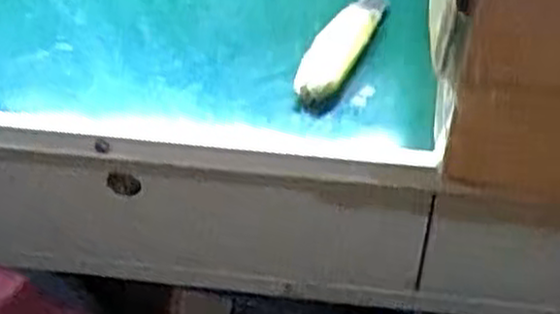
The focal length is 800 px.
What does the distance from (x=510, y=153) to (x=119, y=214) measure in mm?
254

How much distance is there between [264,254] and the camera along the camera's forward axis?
0.522m

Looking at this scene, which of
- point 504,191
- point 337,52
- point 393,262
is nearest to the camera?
point 504,191

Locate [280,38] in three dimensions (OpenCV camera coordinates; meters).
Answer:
(0.001, -0.071, 0.475)

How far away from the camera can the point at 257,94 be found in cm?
45.4

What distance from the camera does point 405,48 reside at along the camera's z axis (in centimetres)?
46.3

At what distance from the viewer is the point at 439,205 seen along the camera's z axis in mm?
458

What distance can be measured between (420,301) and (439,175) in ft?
0.488

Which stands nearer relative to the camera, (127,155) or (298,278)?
(127,155)

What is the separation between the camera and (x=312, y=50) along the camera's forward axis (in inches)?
18.11

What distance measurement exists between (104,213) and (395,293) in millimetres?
197

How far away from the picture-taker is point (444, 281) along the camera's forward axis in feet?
1.675

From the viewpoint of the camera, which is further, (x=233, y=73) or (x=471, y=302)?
(x=471, y=302)

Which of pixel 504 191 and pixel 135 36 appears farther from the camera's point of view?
pixel 135 36

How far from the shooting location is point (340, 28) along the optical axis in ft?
1.564

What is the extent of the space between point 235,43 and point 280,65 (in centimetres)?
3.9

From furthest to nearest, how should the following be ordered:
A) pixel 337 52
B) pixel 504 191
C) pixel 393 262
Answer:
pixel 393 262, pixel 337 52, pixel 504 191

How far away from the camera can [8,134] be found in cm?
44.2

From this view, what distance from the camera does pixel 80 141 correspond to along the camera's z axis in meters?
0.435

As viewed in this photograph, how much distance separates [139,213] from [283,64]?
138 millimetres

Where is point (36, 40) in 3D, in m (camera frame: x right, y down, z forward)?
(-0.150, -0.072, 0.491)

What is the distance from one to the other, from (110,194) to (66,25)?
109 mm

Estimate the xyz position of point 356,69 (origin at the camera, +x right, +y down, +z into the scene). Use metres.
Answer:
(0.044, -0.050, 0.456)
